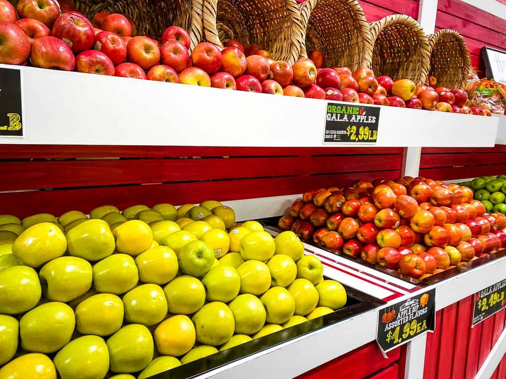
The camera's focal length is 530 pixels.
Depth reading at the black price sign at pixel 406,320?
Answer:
The black price sign at pixel 406,320 lies at roughly 1.167 m from the camera.
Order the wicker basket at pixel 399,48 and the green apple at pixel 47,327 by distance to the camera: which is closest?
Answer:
Checking the wicker basket at pixel 399,48 against the green apple at pixel 47,327, the one with less depth is the green apple.
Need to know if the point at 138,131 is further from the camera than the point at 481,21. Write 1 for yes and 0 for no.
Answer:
0
